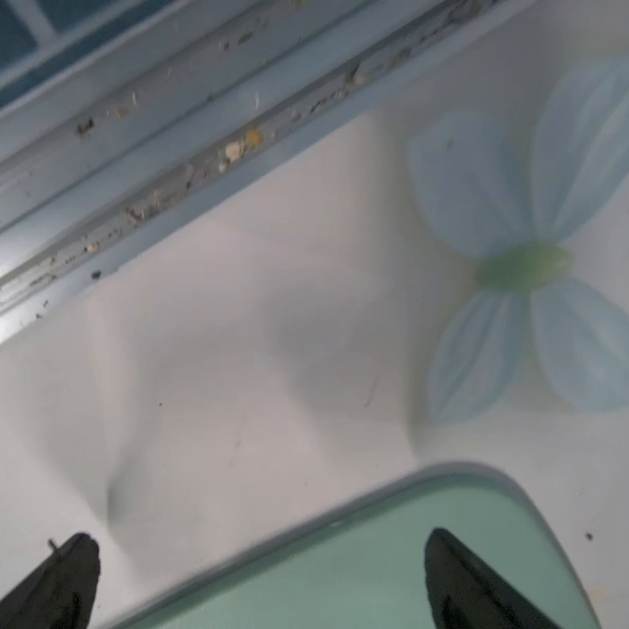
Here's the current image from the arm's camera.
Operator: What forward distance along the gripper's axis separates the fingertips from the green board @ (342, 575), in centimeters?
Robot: 0.9cm
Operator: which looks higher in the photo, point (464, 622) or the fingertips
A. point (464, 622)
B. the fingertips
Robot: B
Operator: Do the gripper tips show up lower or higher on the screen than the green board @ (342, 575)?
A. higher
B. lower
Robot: A
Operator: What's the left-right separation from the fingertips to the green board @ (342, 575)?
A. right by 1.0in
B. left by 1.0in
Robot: A
